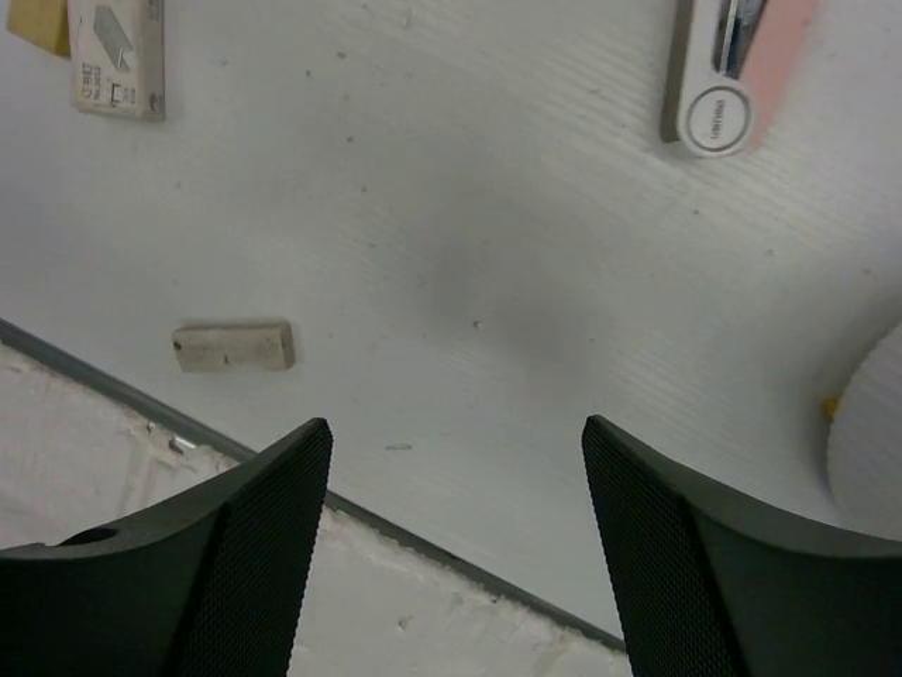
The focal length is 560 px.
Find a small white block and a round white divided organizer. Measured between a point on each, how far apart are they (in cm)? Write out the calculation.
Small white block: at (207, 349), depth ≈ 25.9 cm
Round white divided organizer: at (866, 433), depth ≈ 19.6 cm
Difference in the image plane ≈ 26.6 cm
Depth difference = 25.9 - 19.6 = 6.3 cm
Distance = sqrt(difference in the image plane^2 + depth difference^2) = sqrt(26.6^2 + 6.3^2) = 27.3 cm
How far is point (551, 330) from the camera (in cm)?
24.3
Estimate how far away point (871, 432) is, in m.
0.193
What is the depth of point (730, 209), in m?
0.219
